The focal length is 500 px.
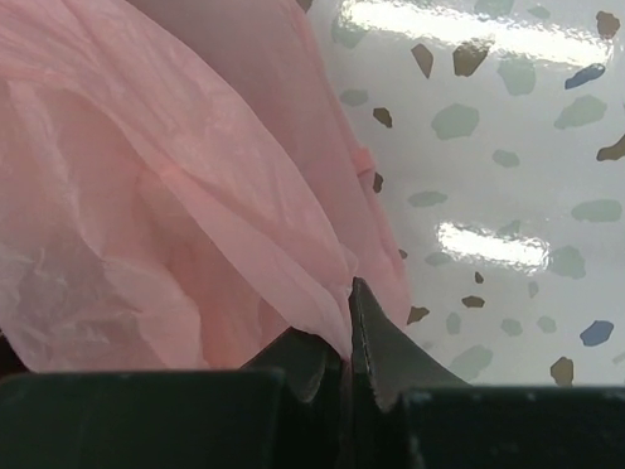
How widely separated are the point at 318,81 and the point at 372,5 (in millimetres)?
37

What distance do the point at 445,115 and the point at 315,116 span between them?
0.178ft

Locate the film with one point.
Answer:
(126, 208)

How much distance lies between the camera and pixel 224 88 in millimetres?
130

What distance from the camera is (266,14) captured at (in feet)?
0.644

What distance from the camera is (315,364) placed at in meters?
0.083

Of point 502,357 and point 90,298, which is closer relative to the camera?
point 90,298

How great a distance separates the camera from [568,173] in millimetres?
203

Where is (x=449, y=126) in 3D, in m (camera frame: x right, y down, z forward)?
(0.058, -0.045, 0.205)

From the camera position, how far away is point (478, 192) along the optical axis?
21.1 cm

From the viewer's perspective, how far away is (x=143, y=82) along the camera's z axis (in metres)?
0.126

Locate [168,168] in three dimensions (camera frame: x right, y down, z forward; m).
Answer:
(-0.036, -0.017, 0.127)

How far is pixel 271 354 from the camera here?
89mm

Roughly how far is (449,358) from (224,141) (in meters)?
0.166

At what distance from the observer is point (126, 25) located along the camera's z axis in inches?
4.91

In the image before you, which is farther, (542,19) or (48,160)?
(542,19)

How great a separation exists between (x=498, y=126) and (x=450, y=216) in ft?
0.142

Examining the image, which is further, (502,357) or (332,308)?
(502,357)
